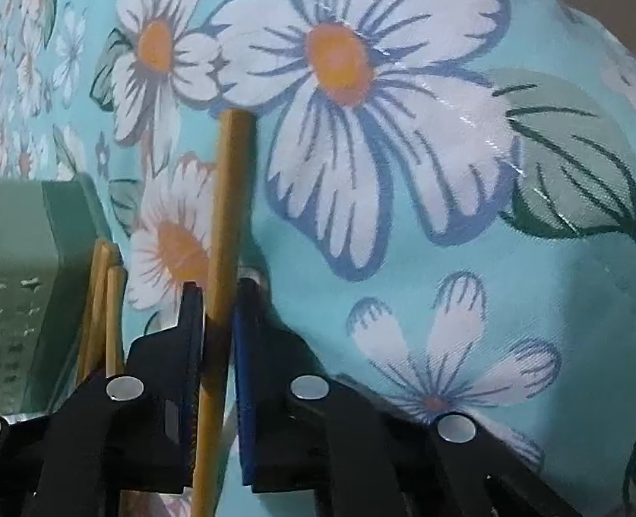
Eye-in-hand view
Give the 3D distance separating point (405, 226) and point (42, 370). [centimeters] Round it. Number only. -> 19
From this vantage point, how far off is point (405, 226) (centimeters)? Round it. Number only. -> 7
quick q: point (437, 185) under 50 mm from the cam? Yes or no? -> no
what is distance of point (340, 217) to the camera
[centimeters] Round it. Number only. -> 8
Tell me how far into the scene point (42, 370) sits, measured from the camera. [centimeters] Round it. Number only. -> 19
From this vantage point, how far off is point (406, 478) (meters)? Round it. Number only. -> 0.08
